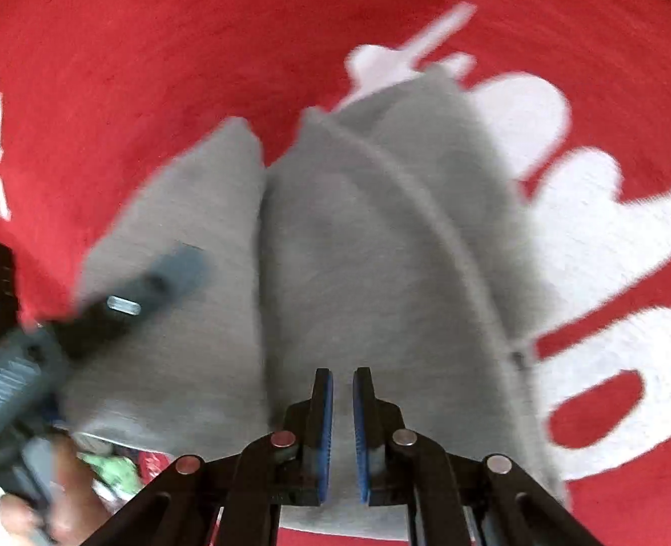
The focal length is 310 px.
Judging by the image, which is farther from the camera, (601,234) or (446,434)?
(446,434)

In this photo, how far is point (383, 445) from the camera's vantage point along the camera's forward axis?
2.91 inches

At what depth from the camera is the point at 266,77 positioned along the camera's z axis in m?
0.18

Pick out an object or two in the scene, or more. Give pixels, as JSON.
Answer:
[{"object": "garment", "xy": [373, 258]}]

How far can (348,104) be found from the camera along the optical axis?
19.8cm

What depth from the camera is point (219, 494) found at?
0.06 m

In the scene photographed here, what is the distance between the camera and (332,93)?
21.2cm

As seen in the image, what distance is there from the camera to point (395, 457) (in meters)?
0.07

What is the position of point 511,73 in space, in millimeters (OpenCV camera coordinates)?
(92, -110, 120)

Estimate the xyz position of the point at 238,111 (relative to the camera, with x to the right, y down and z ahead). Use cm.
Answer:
(-7.1, -12.1, 19.8)

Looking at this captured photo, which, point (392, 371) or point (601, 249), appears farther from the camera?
point (392, 371)

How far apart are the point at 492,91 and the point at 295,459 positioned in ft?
0.60

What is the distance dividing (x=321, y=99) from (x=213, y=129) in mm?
87

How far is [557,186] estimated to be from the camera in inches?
4.09

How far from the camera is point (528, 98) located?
0.371 ft

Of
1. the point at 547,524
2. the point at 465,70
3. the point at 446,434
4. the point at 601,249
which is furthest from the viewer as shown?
the point at 465,70

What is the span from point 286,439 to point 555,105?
0.18 meters

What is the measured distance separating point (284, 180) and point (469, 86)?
13.0 centimetres
